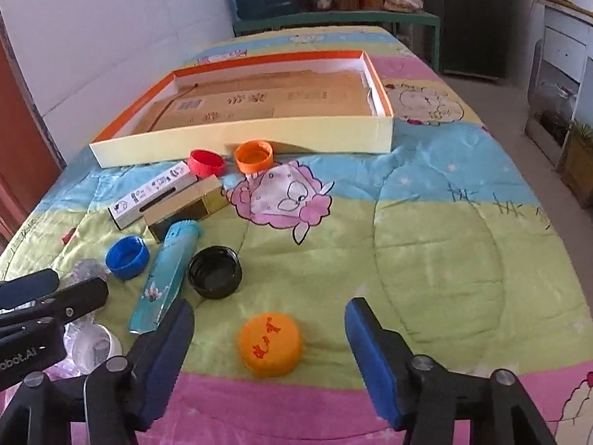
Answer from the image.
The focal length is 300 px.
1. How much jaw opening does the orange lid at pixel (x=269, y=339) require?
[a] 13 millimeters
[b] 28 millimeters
b
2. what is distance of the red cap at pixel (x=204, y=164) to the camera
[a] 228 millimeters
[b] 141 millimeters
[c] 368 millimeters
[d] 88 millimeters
a
